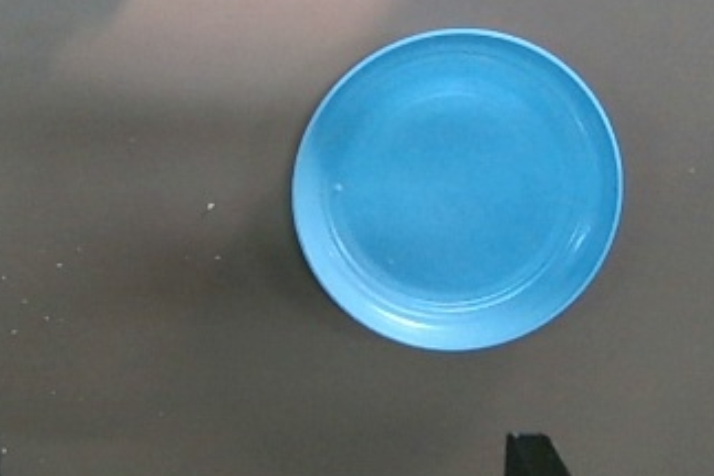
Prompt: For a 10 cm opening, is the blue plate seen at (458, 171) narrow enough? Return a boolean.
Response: false

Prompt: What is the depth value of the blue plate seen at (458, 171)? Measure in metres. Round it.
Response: roughly 0.53 m

